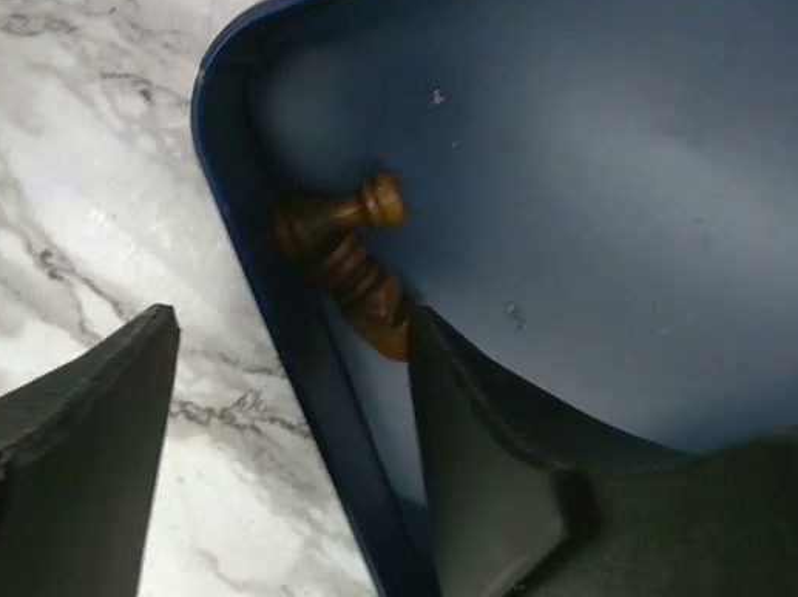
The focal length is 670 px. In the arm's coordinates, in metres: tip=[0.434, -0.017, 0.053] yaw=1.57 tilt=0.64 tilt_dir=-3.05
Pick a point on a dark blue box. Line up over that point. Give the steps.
Dark blue box: at (650, 134)
Going straight down, the gripper lands at: (295, 301)
Gap right in the image ≈ 0.087 m
Gap up in the image ≈ 0.038 m
Image right, in the arm's axes = (cos(yaw), sin(yaw)) = (cos(1.57), sin(1.57)) = (0.001, 1.000)
Image up, in the arm's axes = (-sin(yaw), cos(yaw)) = (-1.000, 0.001)
Move = gap right * image right + gap up * image up = 0.087 * (0.001, 1.000) + 0.038 * (-1.000, 0.001) = (-0.038, 0.087) m
Goal = tip + move = (0.434, -0.017) + (-0.038, 0.087) = (0.396, 0.070) m
Distance to move = sqrt((-0.038)^2 + 0.087^2) = 0.095 m
Lined up before the move (within 0.02 m)? 0.095 >= 0.02, so no
